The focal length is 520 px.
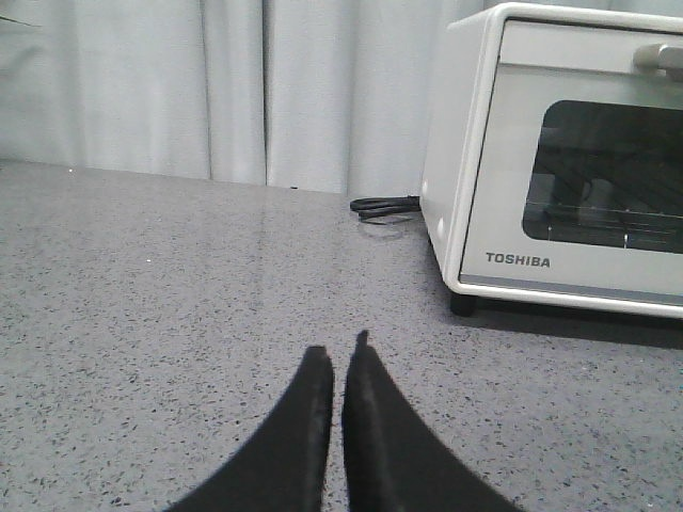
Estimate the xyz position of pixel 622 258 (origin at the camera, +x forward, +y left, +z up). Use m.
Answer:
(0.339, -0.179, -0.015)

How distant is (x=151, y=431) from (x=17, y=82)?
58.1 cm

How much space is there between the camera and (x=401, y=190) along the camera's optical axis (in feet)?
2.236

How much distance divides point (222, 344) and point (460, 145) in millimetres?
200

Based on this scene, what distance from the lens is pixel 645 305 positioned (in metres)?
0.341

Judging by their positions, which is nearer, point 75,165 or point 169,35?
point 169,35

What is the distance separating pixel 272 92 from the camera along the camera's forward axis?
2.110 feet

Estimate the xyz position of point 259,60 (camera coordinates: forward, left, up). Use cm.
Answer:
(63.5, 9.9, 21.0)

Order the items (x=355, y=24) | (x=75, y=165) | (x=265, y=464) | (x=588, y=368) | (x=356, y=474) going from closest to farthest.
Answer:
(x=265, y=464) → (x=356, y=474) → (x=588, y=368) → (x=355, y=24) → (x=75, y=165)

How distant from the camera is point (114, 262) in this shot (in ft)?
1.357

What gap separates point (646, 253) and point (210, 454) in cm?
28.4

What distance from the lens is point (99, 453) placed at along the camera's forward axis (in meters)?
0.231

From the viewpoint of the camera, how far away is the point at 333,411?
0.276ft

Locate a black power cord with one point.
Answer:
(386, 206)

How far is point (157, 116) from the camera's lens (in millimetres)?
660

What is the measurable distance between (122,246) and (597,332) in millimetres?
374

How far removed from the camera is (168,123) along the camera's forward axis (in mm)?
662

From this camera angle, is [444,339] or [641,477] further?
[444,339]
